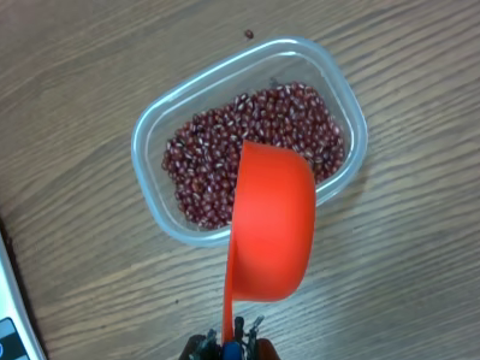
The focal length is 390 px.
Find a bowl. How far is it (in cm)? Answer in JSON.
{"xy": [288, 59], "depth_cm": 27.8}
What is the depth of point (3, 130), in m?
0.399
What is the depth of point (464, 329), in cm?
29.5
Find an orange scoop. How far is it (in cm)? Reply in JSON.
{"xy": [274, 206], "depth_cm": 12.4}
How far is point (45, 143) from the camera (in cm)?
38.7
